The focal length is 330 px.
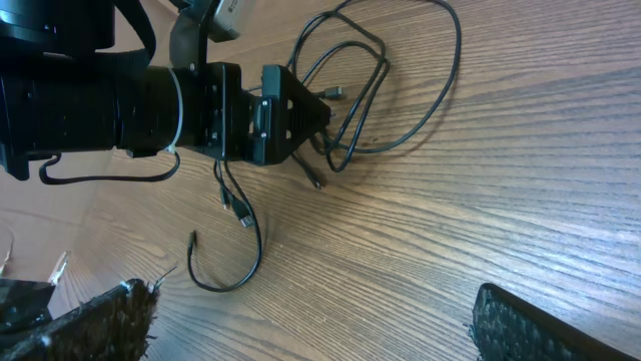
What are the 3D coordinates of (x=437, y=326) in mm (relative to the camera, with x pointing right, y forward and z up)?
(91, 247, -112)

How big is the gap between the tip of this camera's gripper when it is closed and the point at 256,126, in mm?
154

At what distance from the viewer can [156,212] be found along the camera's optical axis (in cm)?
59.0

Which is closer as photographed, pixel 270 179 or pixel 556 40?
pixel 556 40

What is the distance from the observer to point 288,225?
375mm

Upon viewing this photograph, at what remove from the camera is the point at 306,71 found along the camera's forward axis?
449 millimetres

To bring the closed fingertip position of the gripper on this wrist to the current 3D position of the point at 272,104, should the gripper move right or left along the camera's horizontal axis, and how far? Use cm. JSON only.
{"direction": "left", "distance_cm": 2.9}

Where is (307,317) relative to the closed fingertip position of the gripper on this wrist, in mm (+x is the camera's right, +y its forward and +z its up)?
(-10, 225, -102)

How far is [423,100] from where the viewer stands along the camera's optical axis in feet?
1.04

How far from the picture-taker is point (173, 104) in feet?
0.69

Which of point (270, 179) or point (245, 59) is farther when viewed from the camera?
point (245, 59)

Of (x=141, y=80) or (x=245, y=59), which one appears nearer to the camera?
(x=141, y=80)

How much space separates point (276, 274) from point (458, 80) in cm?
27.3

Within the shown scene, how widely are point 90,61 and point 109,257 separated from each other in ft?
1.97

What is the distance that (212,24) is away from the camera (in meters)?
0.22

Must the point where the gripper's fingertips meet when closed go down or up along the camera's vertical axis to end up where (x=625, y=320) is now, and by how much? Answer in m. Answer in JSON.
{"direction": "down", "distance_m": 0.047}

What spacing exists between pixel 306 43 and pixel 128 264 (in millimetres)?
499

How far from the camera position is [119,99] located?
0.19 meters

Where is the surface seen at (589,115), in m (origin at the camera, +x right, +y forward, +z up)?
(0.194, 0.230, 0.045)

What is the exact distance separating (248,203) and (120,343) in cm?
35.4

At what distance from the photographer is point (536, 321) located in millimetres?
70

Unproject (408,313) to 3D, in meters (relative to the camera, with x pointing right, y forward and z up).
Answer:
(0.073, 0.263, -0.109)

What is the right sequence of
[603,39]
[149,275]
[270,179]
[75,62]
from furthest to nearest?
1. [149,275]
2. [270,179]
3. [603,39]
4. [75,62]

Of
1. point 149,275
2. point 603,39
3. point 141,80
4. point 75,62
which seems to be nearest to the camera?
point 75,62

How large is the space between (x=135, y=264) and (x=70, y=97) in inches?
19.13

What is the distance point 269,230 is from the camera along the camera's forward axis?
1.290 ft

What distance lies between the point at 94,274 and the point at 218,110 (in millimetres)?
652
